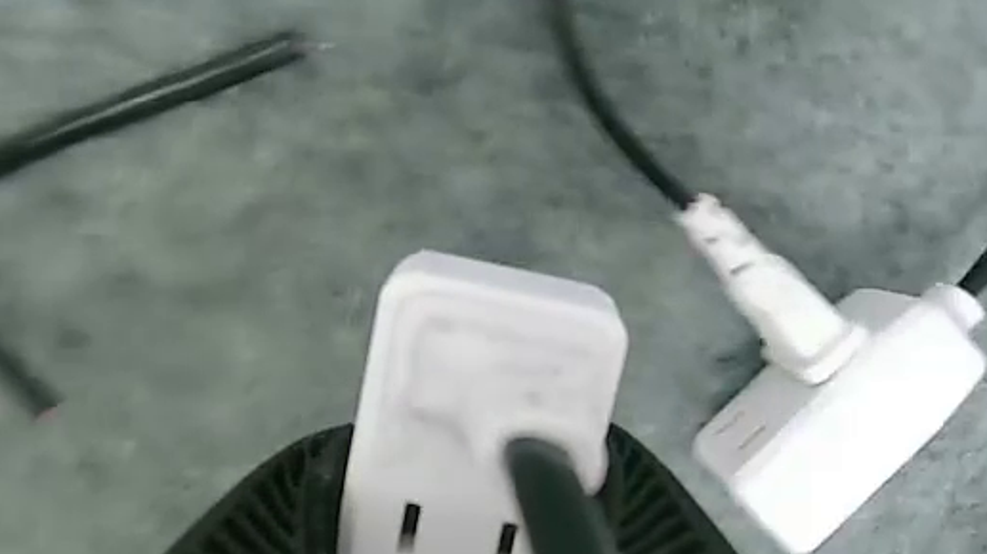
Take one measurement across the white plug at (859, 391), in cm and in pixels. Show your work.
Actual size ~ 5.6 cm
Edges: (742, 504), (963, 293)
Size in pixels = sqrt((963 - 742)**2 + (504 - 293)**2) = 306 px
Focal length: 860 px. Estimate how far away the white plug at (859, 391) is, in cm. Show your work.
Distance from the camera = focal length * actual size / size in pixels = 860 * 5.6 / 306 = 15.7 cm
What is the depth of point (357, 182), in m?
0.16
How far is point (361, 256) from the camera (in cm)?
16.4
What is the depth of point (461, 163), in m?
0.16
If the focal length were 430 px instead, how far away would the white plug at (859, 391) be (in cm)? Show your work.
Distance from the camera = focal length * actual size / size in pixels = 430 * 5.6 / 306 = 7.9 cm
